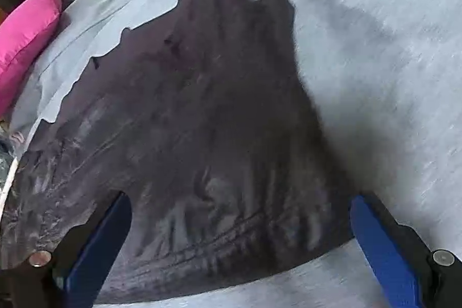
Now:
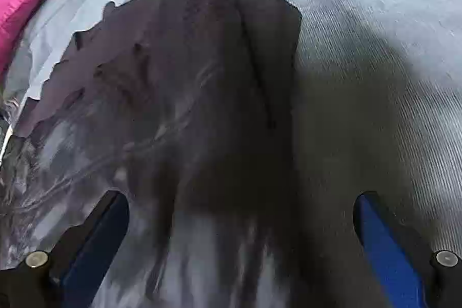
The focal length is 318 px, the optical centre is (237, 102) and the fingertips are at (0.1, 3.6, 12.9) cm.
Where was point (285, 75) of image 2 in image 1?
[288, 52]
